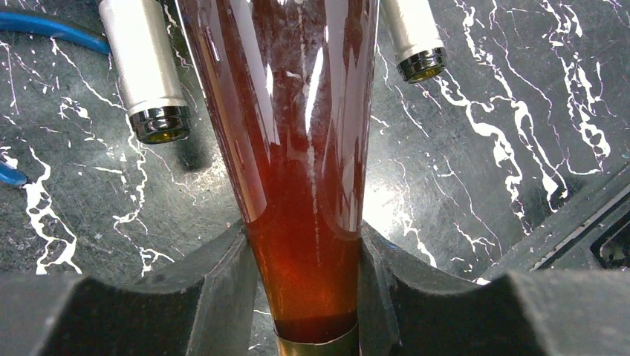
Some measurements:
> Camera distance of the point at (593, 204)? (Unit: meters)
Estimated at 0.318 meters.
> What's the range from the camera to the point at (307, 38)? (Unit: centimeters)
8.0 centimeters.
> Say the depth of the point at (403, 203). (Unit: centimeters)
Somewhere near 27.3 centimeters.
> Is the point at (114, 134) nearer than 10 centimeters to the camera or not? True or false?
False
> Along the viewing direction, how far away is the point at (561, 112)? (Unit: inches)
That's 12.5 inches.
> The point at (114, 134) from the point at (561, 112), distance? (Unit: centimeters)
I'd say 40.3 centimeters.
